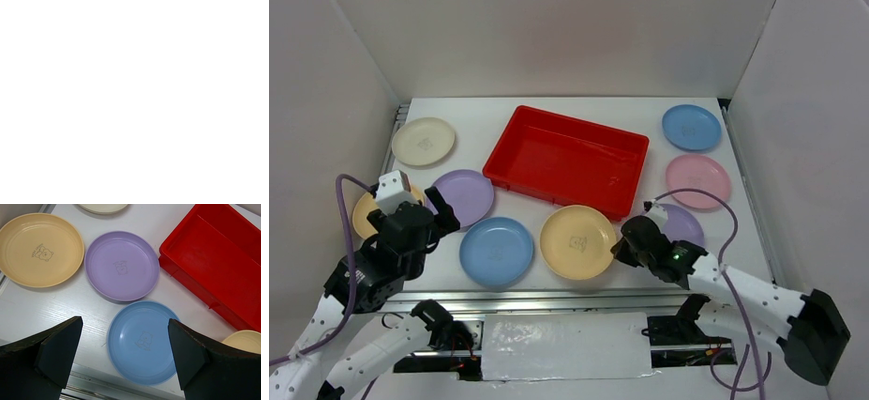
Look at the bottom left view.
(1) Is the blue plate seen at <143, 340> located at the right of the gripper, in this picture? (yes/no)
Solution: yes
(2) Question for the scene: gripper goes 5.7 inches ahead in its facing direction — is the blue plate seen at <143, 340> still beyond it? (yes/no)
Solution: no
